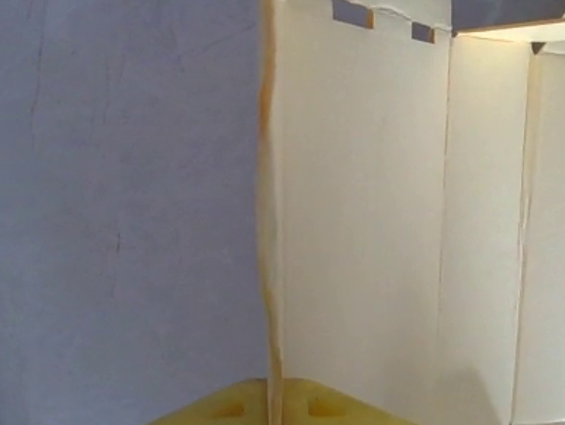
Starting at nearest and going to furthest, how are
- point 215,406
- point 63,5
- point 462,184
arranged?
point 215,406, point 462,184, point 63,5

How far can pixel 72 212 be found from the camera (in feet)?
0.784

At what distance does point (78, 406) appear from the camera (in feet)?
0.803

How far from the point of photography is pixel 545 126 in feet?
0.674

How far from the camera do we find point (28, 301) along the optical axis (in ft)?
0.799

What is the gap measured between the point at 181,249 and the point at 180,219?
0.039 ft

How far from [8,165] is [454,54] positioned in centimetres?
18.4

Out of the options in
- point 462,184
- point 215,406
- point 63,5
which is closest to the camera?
point 215,406

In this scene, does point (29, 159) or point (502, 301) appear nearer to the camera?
point (502, 301)

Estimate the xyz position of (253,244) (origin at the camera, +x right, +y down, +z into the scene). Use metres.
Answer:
(-0.012, 0.013, 0.233)

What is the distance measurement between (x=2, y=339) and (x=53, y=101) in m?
0.105

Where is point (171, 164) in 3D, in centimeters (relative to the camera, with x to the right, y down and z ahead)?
(-4.5, -2.0, 23.4)

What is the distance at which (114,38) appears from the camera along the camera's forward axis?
0.761 feet

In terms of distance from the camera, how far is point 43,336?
24.4 centimetres

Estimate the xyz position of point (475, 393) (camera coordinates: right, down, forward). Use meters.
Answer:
(0.069, 0.064, 0.206)

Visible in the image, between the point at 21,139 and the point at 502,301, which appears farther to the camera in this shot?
the point at 21,139

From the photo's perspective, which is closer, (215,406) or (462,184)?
(215,406)

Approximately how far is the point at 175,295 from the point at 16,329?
0.073 metres

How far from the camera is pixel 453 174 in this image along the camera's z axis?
18.8cm

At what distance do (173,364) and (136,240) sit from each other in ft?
0.177

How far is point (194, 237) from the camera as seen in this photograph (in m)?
0.235

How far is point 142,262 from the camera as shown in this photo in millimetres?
238

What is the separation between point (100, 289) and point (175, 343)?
39 millimetres
